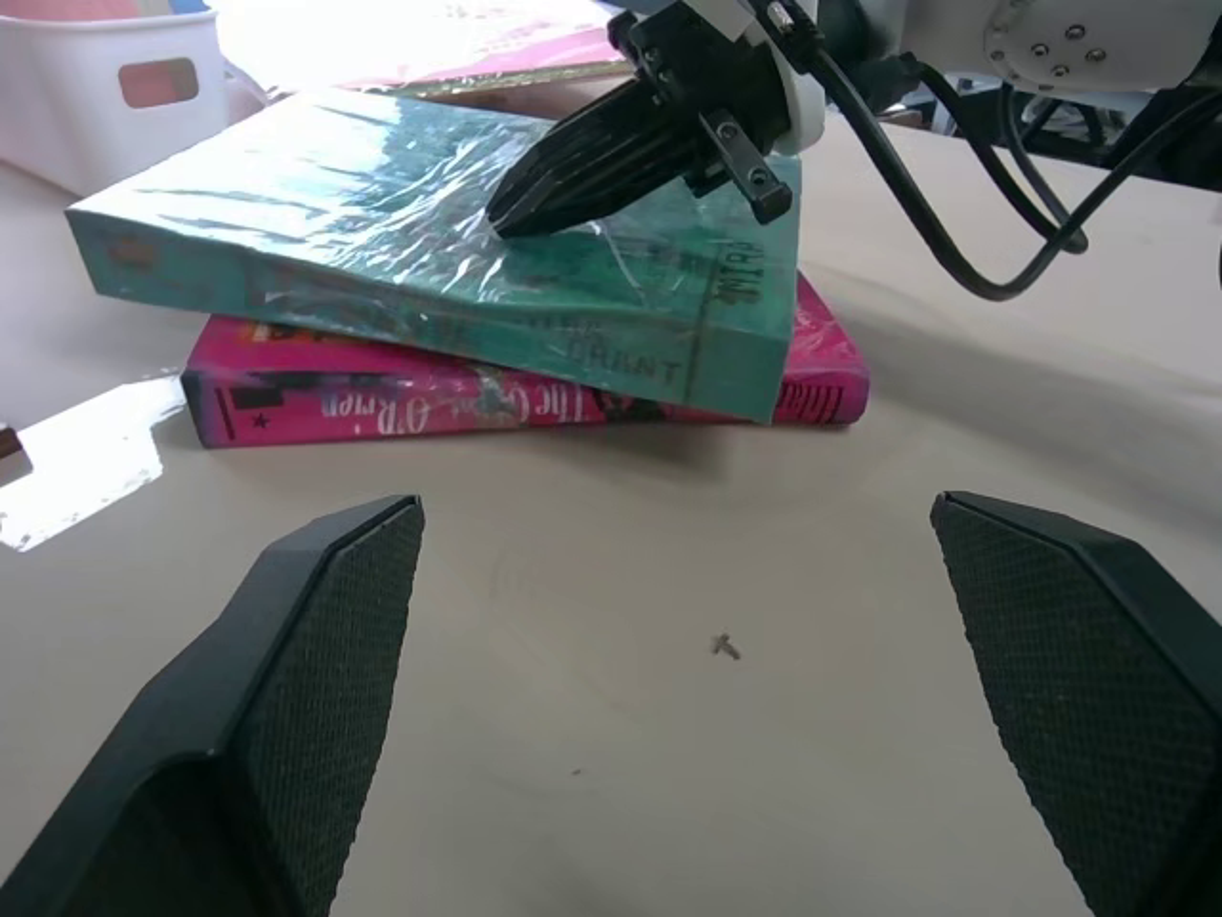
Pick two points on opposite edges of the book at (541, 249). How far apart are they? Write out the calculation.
Physical span ≈ 22.2 cm
Endpoints: (143, 172), (794, 298)
Apparent span = √((794 − 143)² + (298 − 172)²) = 663 px
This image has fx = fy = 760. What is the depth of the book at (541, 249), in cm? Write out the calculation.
Depth = focal length × physical span / apparent span = 760 × 22.2 / 663 = 25.4 cm
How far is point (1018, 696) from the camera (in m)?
0.08
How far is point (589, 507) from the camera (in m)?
0.22
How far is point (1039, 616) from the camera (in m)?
0.08
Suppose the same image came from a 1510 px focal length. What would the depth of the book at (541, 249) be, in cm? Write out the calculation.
Depth = focal length × physical span / apparent span = 1510 × 22.2 / 663 = 50.6 cm
